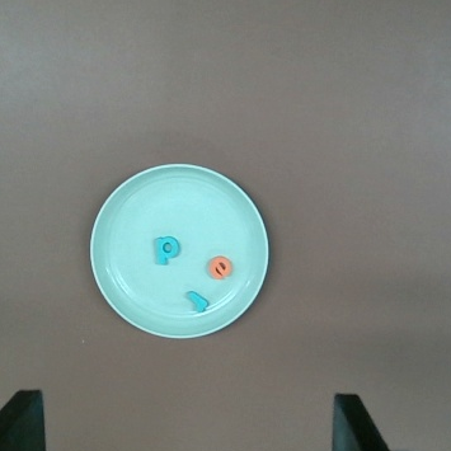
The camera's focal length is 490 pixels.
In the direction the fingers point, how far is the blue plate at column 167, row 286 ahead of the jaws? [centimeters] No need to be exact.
~41 cm
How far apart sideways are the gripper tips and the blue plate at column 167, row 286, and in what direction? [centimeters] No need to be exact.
5 cm to the left
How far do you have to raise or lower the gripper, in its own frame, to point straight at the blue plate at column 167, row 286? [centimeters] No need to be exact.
6 cm down
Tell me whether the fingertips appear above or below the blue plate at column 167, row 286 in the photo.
below
